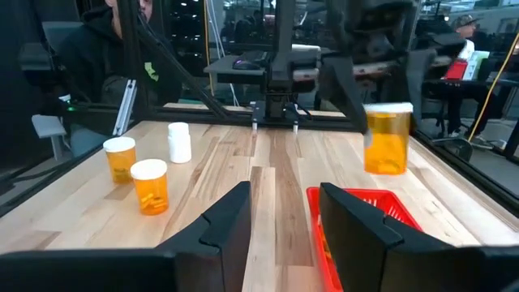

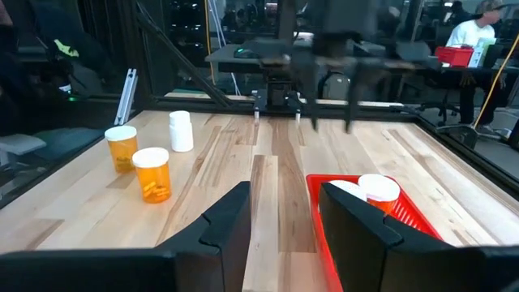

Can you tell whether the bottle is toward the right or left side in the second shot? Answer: left
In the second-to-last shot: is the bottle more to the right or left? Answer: left
